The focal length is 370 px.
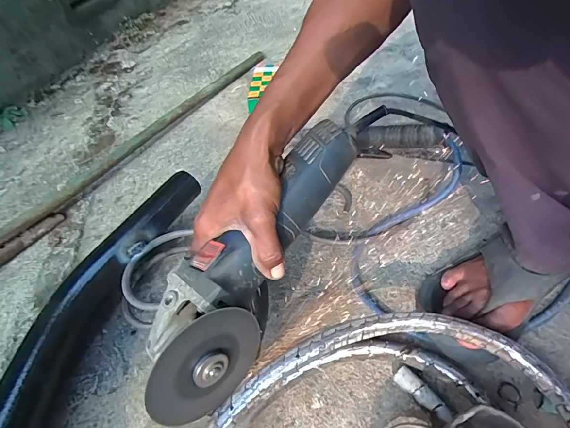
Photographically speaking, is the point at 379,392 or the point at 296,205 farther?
the point at 379,392

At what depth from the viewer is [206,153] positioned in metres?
0.691

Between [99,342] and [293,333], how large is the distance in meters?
0.236

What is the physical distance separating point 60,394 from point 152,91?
66.9 cm

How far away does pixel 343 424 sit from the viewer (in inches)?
14.34

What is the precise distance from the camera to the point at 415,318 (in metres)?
0.355

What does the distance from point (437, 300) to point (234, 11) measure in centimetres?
116.0

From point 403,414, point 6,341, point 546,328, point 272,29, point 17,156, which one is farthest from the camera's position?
point 272,29

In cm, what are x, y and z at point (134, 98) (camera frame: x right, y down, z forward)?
(-34.0, -26.0, 85.1)

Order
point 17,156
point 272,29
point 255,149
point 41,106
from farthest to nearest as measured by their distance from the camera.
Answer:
point 272,29 → point 41,106 → point 17,156 → point 255,149

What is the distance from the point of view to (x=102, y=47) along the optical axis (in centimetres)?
102.1

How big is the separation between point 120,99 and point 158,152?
24.8 centimetres

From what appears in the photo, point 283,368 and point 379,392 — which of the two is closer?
point 283,368

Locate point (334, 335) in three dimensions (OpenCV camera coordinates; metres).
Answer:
(0.048, 0.116, 0.349)

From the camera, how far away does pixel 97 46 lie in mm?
1010

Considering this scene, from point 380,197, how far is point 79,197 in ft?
1.626

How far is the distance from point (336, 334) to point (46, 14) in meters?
0.974

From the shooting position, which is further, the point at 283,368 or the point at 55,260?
the point at 55,260

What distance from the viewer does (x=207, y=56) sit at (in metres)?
0.999

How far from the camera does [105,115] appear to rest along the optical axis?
0.813m

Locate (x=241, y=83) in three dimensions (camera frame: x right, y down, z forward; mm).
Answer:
(-102, -306, 876)

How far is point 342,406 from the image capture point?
1.231ft

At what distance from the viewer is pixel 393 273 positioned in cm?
48.0
